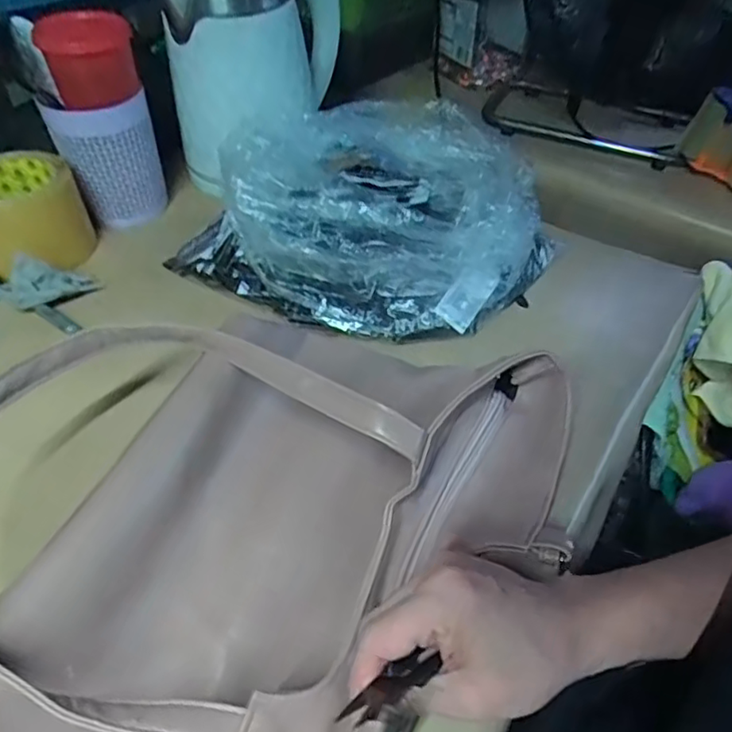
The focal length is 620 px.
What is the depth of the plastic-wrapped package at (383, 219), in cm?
54.6
